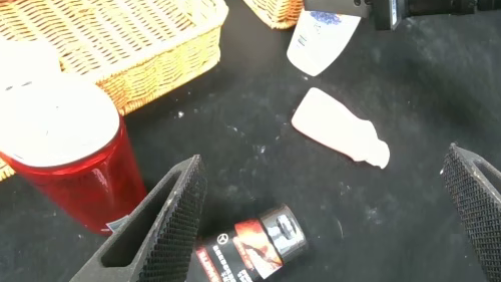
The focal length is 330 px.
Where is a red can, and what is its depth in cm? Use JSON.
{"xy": [67, 152], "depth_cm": 15.0}
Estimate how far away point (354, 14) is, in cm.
27.9
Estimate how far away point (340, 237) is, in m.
0.332
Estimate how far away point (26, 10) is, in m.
0.320
